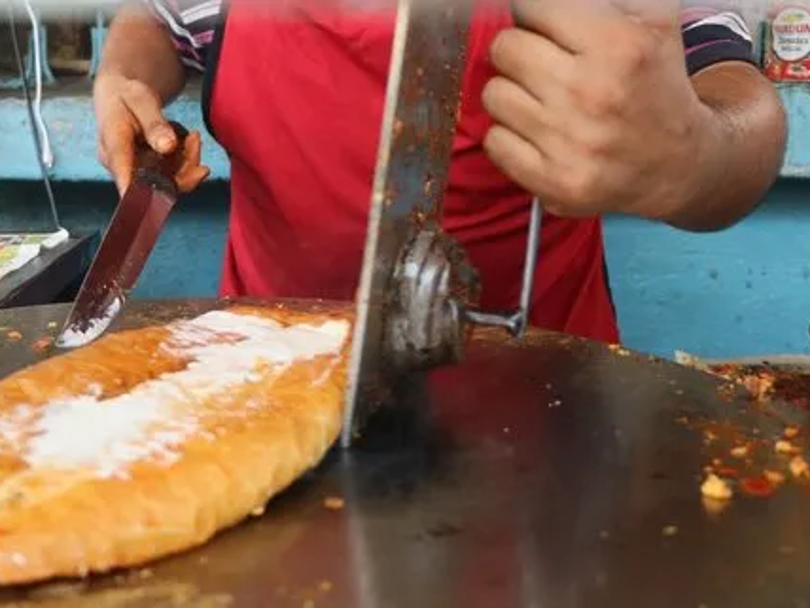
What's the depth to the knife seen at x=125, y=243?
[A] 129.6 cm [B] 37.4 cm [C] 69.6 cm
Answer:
A
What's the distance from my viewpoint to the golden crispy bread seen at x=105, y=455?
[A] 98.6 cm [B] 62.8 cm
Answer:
A
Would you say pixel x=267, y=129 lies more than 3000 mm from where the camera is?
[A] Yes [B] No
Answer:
B
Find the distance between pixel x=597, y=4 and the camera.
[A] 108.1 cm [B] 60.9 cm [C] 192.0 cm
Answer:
A
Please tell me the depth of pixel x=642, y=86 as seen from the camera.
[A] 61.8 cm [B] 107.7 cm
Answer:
B
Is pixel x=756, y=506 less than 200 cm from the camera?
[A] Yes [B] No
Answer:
A
